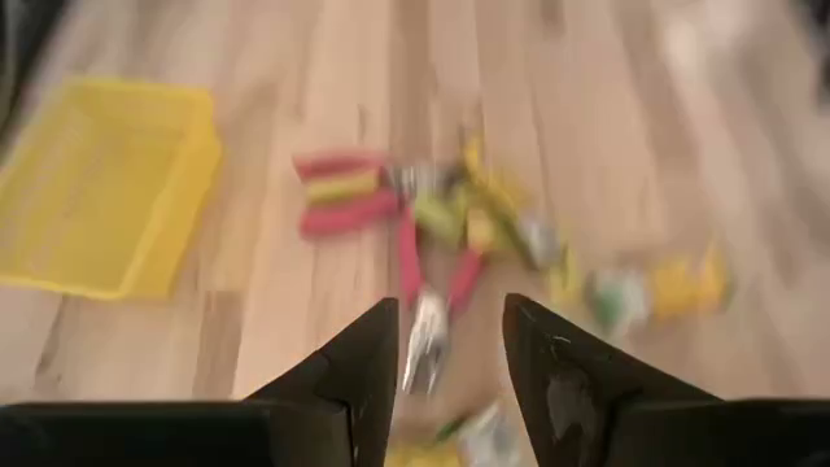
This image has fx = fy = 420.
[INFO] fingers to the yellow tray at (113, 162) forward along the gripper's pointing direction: 9.4 in.
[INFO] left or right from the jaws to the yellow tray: Left.
